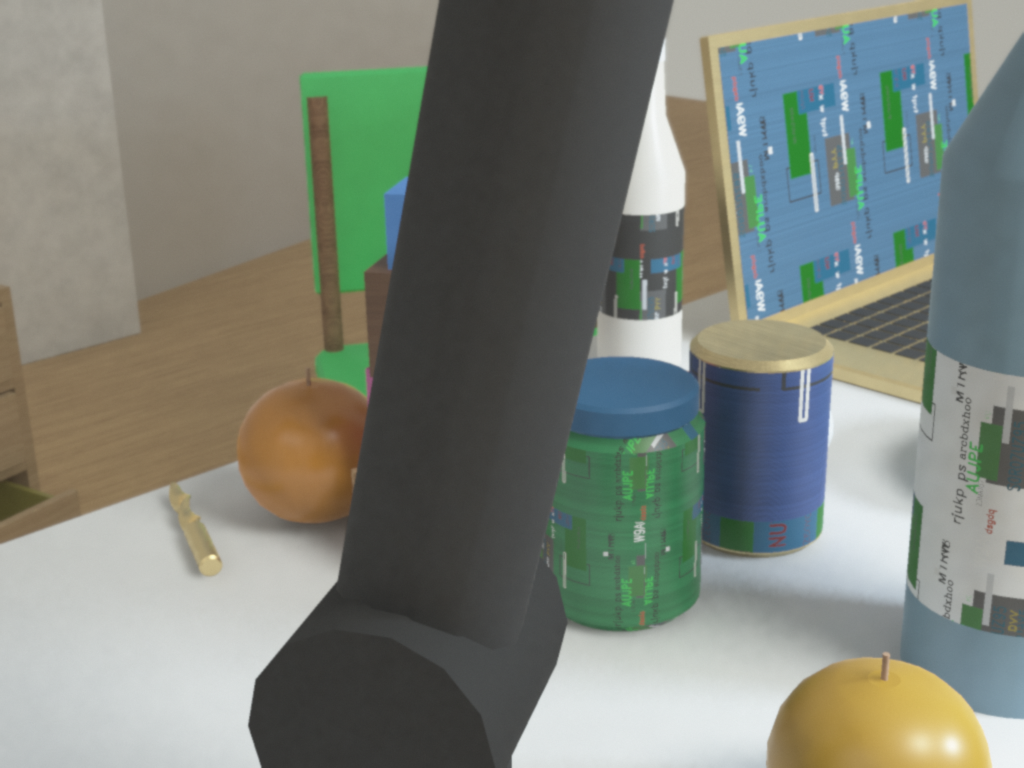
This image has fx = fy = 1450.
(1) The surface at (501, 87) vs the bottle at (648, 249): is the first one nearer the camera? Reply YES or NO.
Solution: YES.
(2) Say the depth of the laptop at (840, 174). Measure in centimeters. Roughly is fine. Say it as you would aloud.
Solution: One hundred twelve centimetres.
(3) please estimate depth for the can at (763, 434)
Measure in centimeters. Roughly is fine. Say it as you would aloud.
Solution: Seventy-three centimetres.
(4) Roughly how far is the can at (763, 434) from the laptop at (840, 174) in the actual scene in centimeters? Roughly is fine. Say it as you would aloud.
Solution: Forty-five centimetres.
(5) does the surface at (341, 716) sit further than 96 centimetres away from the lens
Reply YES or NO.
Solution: NO.
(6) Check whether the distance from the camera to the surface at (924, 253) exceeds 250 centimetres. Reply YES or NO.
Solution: NO.
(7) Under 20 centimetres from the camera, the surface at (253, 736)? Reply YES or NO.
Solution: NO.
